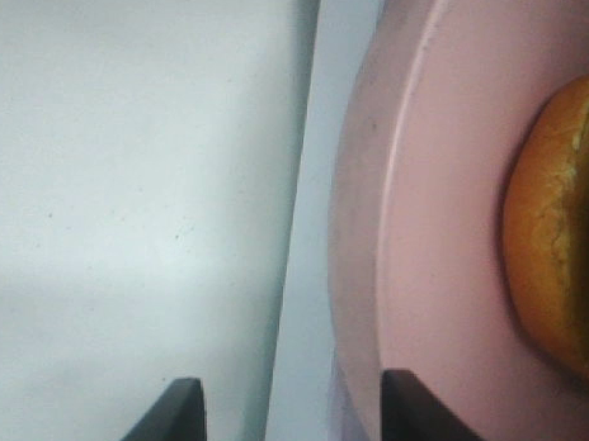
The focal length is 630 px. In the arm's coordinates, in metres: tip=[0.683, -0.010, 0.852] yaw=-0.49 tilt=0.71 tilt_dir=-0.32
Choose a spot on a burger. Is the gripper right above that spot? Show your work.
Burger: pixel (573, 224)
Going straight down, the gripper lands at: (104, 311)
Error right in the image ≈ 0.126 m
Error up in the image ≈ 0.019 m
Image right, in the arm's axes = (cos(yaw), sin(yaw)) = (cos(-0.49), sin(-0.49)) = (0.882, -0.471)
Image up, in the arm's axes = (-sin(yaw), cos(yaw)) = (0.471, 0.882)
Move = error right × image right + error up × image up = 0.126 × (0.882, -0.471) + 0.019 × (0.471, 0.882) = (0.120, -0.043) m
Target = tip + move = (0.683, -0.010) + (0.120, -0.043) = (0.803, -0.053) m
Distance to move = √(0.120² + (-0.043)²) = 0.127 m
Lined up (within 0.02 m)? 0.127 ≥ 0.02, so no
